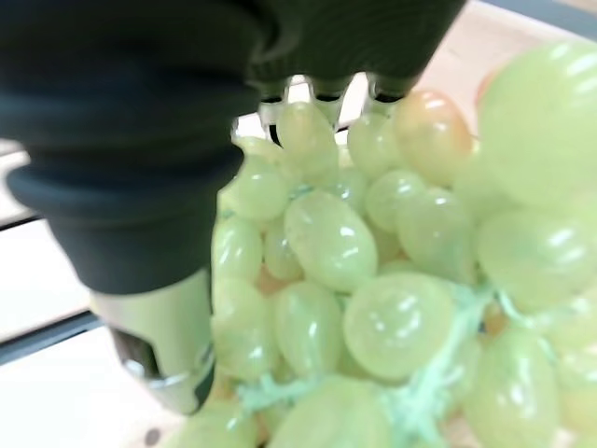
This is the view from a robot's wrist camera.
<question>Need the farther of pixel (111, 357) and pixel (563, 77) from the camera.</question>
<answer>pixel (111, 357)</answer>
<question>Need the farther of pixel (153, 167) and pixel (367, 129) from the camera.</question>
<answer>pixel (367, 129)</answer>
<question>Looking at this photo, what's the depth of pixel (471, 252)? No need to be exact. Don't use digits.</question>
<answer>ten centimetres</answer>
